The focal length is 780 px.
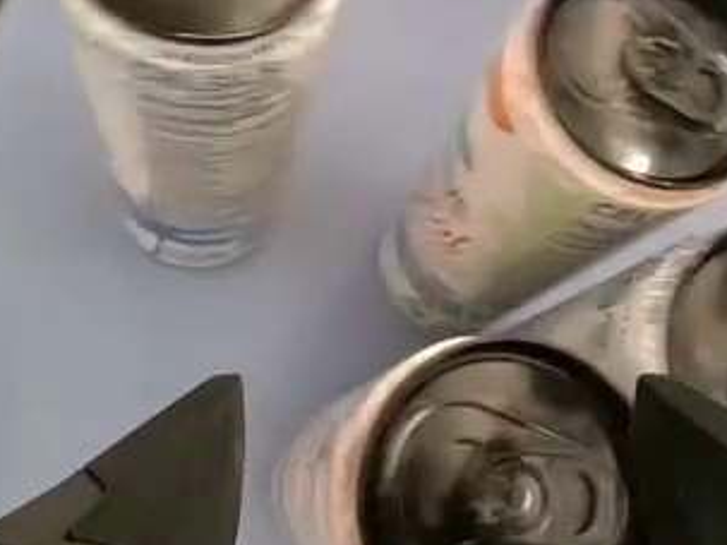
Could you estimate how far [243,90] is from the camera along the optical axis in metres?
0.15

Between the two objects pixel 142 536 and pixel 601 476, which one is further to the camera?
pixel 601 476

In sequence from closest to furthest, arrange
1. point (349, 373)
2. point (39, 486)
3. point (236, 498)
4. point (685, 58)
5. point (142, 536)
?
point (142, 536) → point (236, 498) → point (685, 58) → point (39, 486) → point (349, 373)

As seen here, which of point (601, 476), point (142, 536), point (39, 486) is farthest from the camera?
point (39, 486)

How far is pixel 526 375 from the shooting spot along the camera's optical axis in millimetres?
130

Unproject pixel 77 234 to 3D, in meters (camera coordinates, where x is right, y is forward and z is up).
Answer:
(-0.101, 0.276, 0.014)

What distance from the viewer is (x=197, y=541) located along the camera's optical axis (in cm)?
8.0

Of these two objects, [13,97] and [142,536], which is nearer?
[142,536]

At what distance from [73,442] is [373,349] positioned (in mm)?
108

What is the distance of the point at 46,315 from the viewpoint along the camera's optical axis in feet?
0.88

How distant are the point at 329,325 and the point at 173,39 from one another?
159mm

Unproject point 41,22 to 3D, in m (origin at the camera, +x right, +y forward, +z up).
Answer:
(-0.121, 0.294, 0.094)

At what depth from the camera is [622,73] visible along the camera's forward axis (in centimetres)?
15.3

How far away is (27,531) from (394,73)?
27.9 cm

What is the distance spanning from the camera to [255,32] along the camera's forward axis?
0.14 metres

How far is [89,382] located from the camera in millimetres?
264

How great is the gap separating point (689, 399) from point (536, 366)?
37 millimetres

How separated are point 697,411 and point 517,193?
0.292 ft

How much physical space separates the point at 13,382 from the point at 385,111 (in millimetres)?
170

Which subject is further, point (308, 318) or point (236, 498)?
point (308, 318)

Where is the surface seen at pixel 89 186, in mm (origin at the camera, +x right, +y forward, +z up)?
(-98, 281, 31)

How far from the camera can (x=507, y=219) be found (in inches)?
7.26

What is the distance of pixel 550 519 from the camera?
127 mm
